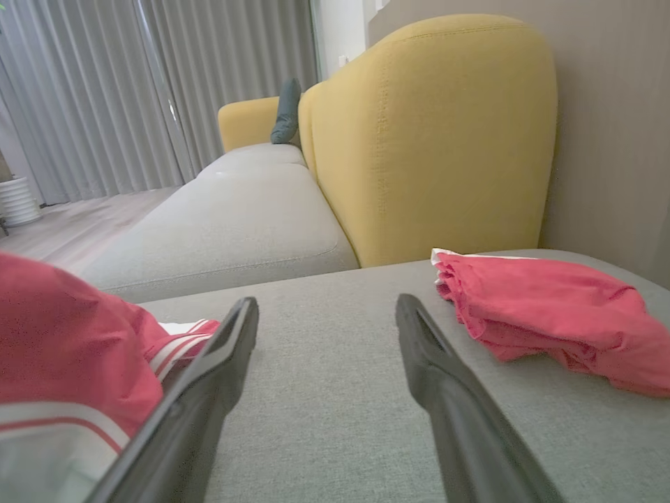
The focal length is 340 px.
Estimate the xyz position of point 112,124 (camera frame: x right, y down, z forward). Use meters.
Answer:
(-2.202, -1.256, 3.390)

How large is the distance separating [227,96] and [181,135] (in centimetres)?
61.2

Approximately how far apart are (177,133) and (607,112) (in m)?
3.758

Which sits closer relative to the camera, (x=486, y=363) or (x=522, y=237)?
(x=486, y=363)

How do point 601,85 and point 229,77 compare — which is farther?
point 229,77

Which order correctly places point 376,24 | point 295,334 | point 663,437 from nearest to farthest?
1. point 663,437
2. point 295,334
3. point 376,24

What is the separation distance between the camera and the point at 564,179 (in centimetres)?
57.8

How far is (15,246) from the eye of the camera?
220.5 centimetres

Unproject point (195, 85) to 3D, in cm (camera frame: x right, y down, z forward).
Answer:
(-136.7, -161.5, 341.6)

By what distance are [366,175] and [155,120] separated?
3.598 metres

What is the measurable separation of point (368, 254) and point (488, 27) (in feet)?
1.251

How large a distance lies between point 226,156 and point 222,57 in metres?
1.715

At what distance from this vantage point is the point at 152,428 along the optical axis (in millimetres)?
62

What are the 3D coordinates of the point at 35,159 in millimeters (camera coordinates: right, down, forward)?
(-3037, -940, 3379)

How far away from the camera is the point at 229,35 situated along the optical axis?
3.326m

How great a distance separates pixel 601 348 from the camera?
0.218 metres

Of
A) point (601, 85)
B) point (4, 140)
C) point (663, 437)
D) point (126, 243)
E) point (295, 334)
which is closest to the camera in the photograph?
point (663, 437)

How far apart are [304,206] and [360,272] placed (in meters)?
0.462

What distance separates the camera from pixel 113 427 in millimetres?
185

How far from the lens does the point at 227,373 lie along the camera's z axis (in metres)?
0.081

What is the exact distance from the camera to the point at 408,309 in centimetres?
9.7

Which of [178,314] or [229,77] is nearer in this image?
[178,314]

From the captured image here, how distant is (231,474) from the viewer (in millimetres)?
197
